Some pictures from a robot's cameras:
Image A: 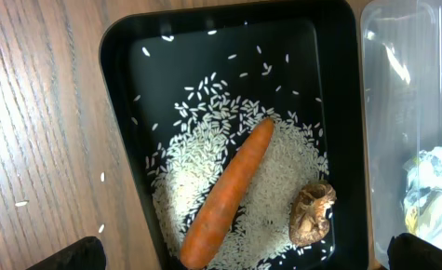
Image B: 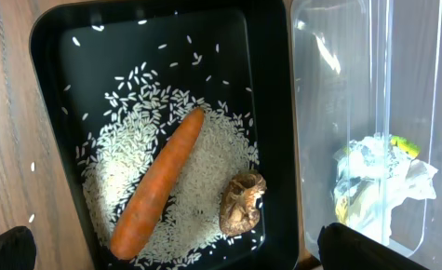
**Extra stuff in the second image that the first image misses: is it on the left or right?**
right

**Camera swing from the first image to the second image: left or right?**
right

